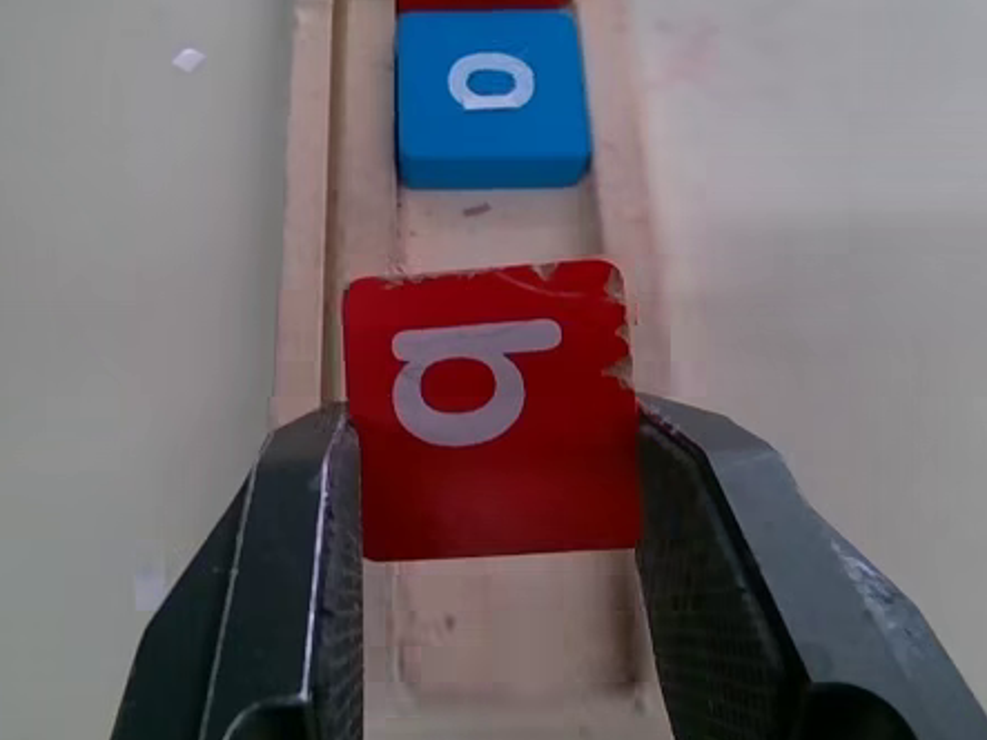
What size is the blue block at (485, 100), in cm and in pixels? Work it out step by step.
Physical span: about 3.2 cm
Opposite edges: (397, 100), (584, 100)
Span in the image = 584 - 397 = 187 px
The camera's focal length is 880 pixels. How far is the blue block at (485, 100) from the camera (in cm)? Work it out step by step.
Distance from the camera = focal length * physical span / span in the image = 880 * 3.2 / 187 = 15.1 cm
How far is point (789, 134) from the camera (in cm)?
15.8
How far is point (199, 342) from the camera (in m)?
0.144
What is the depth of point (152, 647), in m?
0.063
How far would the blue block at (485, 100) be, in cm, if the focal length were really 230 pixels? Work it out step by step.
Distance from the camera = focal length * physical span / span in the image = 230 * 3.2 / 187 = 3.9 cm
